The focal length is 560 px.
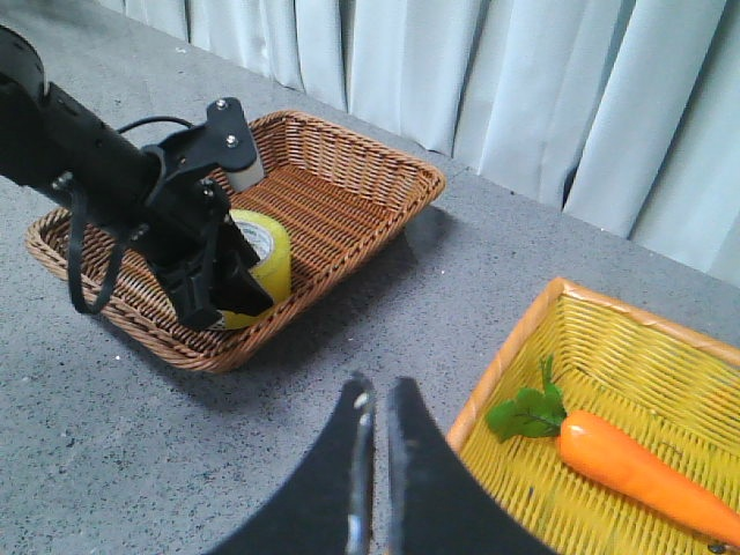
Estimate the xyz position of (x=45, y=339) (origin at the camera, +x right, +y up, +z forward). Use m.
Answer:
(-0.274, -0.061, 0.475)

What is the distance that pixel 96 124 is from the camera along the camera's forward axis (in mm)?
317

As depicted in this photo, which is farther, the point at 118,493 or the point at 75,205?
the point at 118,493

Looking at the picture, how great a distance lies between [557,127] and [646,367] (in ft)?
0.893

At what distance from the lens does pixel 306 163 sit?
669 mm

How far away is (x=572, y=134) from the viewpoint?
0.597 m

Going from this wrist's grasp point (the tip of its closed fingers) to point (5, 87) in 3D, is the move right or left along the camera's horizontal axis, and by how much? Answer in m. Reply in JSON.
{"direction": "left", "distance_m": 0.173}

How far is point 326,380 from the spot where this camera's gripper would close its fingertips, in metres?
0.351

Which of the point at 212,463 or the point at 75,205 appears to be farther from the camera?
the point at 212,463

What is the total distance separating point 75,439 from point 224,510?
0.125 meters

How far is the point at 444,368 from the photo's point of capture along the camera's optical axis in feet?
1.571

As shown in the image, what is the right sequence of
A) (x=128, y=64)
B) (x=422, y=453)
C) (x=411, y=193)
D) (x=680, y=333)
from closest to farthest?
(x=422, y=453), (x=680, y=333), (x=411, y=193), (x=128, y=64)

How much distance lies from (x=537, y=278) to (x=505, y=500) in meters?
0.251

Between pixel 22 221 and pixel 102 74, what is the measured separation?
1.182ft

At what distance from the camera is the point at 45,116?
28.8 centimetres

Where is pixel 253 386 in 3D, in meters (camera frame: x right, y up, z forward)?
(-0.096, -0.096, 0.451)

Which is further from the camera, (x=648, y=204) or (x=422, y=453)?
(x=648, y=204)

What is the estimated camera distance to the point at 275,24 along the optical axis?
80.0cm

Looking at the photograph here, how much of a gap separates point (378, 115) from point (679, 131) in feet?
1.218

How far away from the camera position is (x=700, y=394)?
0.430 metres

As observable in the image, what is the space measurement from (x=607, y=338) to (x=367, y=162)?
12.20 inches

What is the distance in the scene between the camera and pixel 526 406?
39.5 cm

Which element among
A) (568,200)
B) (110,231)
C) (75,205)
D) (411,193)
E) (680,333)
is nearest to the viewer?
(75,205)

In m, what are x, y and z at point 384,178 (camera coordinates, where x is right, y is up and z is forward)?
(0.011, 0.095, 0.619)

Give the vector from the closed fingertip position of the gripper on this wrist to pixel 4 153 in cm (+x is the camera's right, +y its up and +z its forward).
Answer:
(-18.6, 8.8, 16.9)

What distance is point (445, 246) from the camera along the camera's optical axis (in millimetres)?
601

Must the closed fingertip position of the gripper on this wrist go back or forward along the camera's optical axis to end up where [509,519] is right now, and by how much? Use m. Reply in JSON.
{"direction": "back", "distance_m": 0.050}
